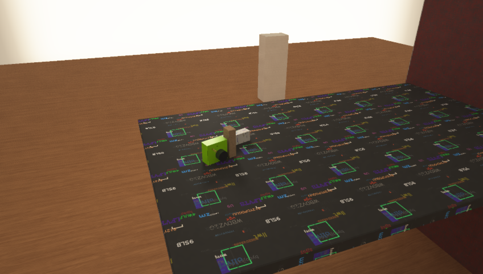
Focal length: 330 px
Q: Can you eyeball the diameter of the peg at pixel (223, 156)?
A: 2.8 cm.
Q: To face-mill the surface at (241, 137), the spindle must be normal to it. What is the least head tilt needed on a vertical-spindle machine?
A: 89°.
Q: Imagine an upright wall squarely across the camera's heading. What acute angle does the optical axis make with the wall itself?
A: 63°.
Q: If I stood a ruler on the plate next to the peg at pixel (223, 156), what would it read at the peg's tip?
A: 1.6 cm.
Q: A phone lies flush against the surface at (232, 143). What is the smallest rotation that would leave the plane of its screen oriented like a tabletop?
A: 90°.
